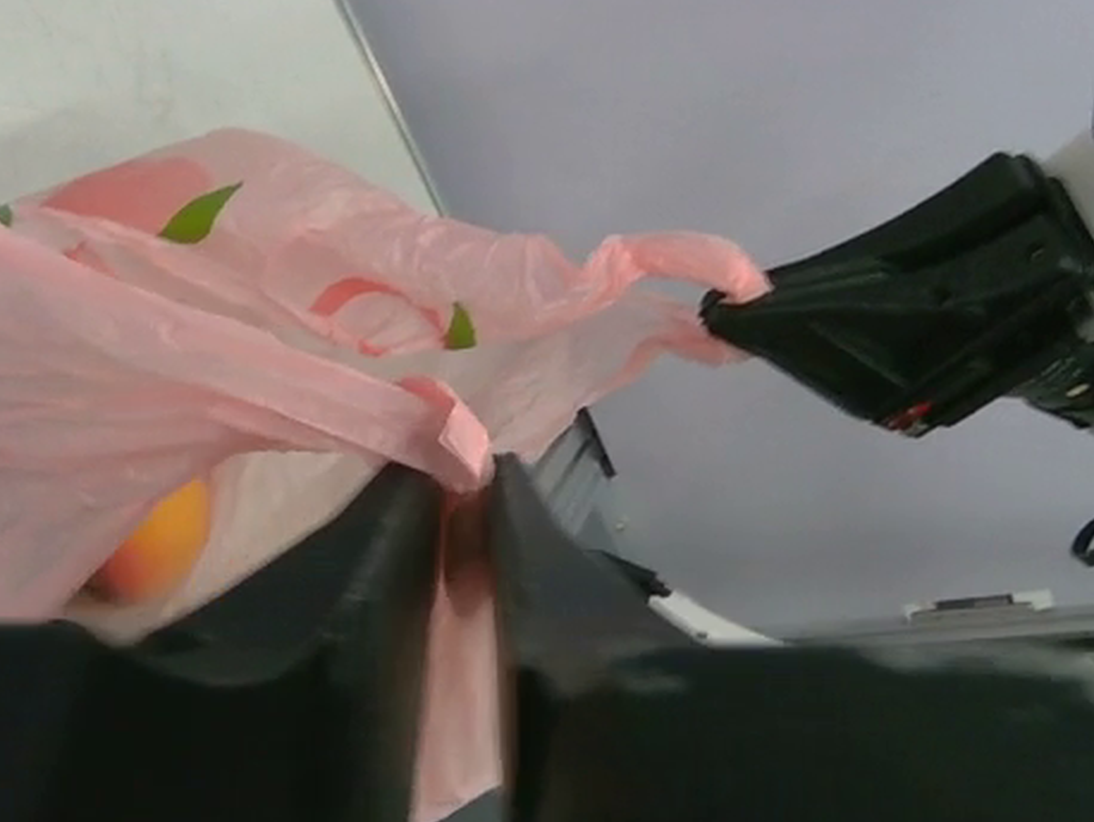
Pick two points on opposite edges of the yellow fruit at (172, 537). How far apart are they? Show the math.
Actual size ≈ 5.8 cm
Opposite edges: (117, 601), (208, 497)
Size in the image = √((208 − 117)² + (601 − 497)²) = 138 px
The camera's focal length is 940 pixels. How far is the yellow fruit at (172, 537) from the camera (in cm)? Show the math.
Distance from the camera = focal length × actual size / size in the image = 940 × 5.8 / 138 = 39.5 cm
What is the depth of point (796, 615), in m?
0.905
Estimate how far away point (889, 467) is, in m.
0.794
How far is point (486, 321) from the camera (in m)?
0.336
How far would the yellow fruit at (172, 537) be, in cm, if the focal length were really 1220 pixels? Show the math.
Distance from the camera = focal length × actual size / size in the image = 1220 × 5.8 / 138 = 51.3 cm
